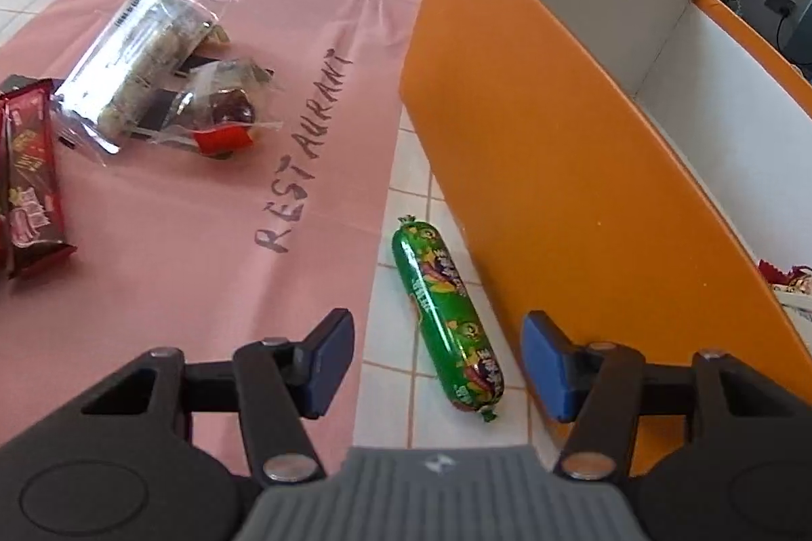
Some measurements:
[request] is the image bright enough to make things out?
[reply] yes, well lit
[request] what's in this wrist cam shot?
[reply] An open gripper is over a green-wrapped sausage on a tiled surface, between an orange box and a pink sheet with several packaged snacks on it.
[request] Before I do anything, I need to know how wide the green sausage near column 449, row 321 is. A rough figure will do.
[reply] 2 centimeters
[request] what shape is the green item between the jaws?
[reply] It's a long cylinder with pinched ends.
